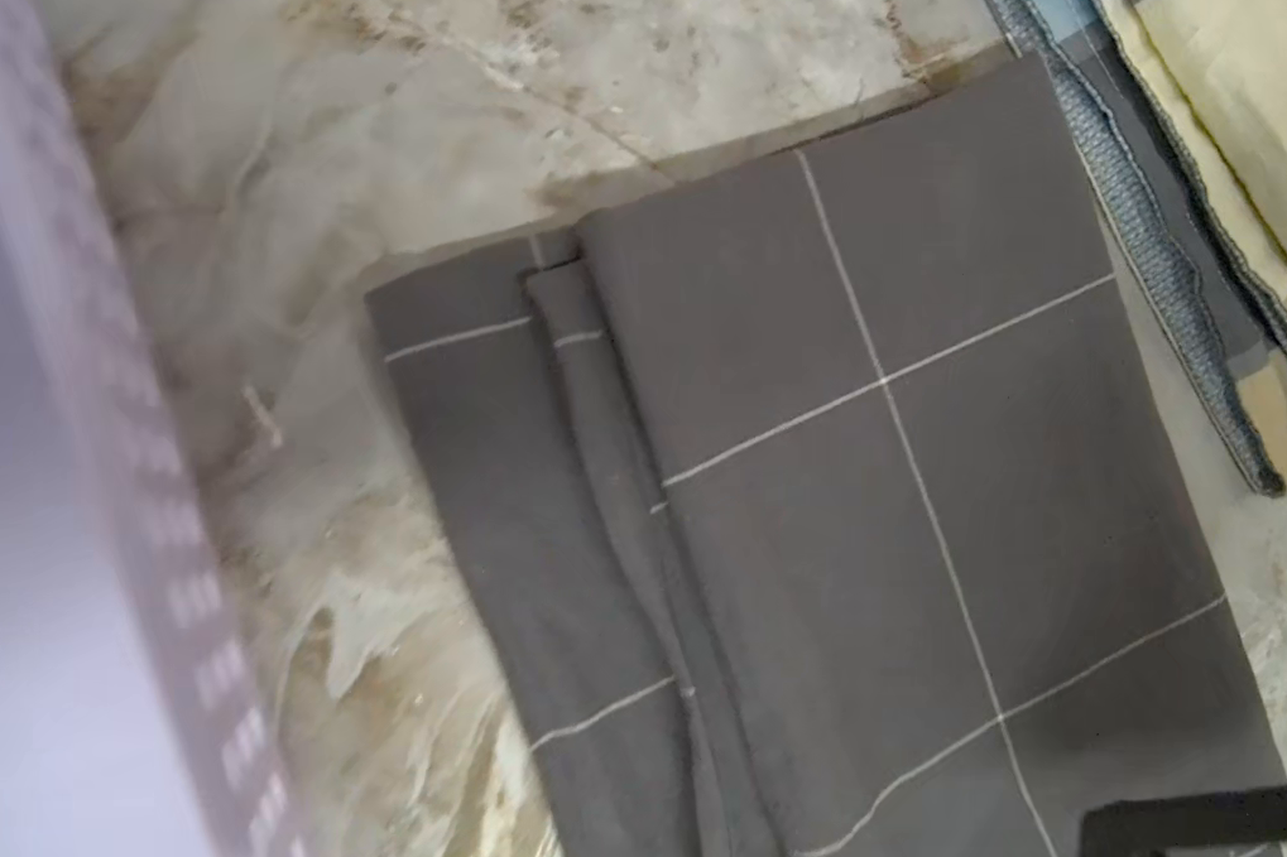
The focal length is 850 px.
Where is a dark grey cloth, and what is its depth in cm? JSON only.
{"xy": [776, 410], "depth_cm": 22.7}
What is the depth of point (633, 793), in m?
0.23
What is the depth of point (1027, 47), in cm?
26.6
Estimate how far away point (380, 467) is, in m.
0.21
